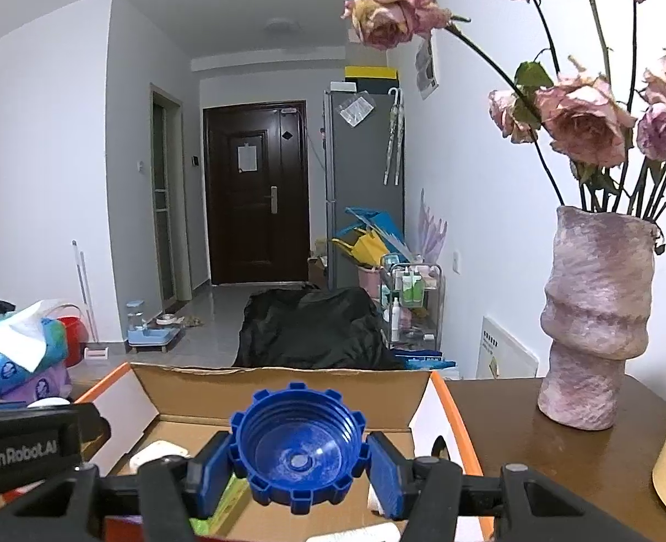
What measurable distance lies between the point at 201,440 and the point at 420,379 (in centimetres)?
22.7

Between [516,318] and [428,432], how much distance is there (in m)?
0.93

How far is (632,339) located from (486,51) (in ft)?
4.11

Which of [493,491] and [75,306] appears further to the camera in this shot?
[75,306]

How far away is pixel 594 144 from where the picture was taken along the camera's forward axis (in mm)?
234

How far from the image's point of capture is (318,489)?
0.12 metres

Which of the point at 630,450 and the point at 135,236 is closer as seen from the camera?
the point at 630,450

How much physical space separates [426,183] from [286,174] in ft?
8.35

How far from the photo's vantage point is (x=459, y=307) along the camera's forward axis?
5.558ft

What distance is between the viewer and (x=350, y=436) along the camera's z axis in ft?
0.45

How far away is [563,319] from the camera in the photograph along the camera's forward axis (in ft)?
1.26

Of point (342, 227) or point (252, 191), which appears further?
point (252, 191)

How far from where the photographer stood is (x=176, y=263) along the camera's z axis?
379.0cm

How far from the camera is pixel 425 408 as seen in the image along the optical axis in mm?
363

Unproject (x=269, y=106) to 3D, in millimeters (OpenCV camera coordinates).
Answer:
(-676, -1878, 4350)

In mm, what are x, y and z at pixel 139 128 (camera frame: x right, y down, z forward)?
(-1469, -1176, 2839)

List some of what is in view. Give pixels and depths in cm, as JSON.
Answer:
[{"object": "blue cap", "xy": [300, 449], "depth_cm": 13.7}, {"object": "rough pink vase", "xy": [592, 326], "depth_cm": 35.5}]

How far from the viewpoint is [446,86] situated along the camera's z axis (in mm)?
1746
